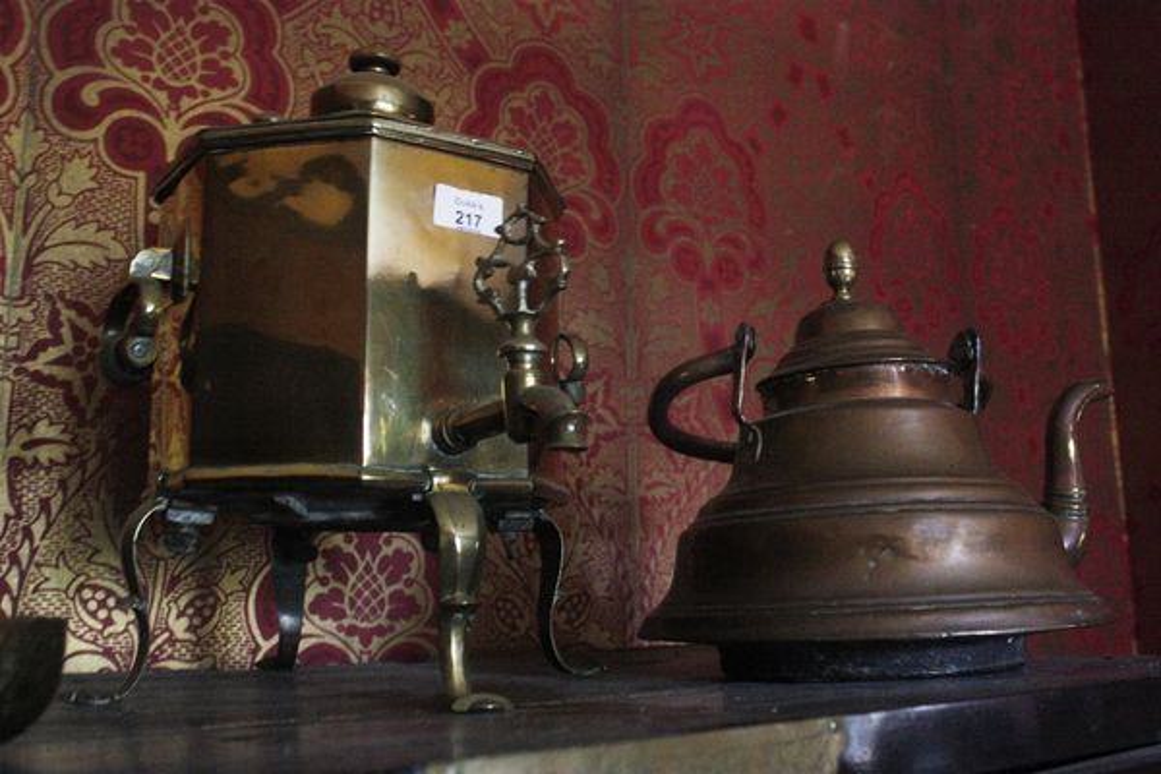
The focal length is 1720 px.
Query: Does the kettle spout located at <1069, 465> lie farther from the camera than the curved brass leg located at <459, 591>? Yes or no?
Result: Yes
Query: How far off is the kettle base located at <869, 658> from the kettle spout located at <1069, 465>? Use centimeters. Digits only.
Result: 25.2
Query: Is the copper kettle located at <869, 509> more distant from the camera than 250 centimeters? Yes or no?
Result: No
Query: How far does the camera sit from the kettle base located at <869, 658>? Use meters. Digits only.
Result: 1.026
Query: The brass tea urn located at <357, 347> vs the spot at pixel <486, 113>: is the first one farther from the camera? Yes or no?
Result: No
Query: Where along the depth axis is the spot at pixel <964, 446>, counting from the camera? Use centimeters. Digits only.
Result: 109.4
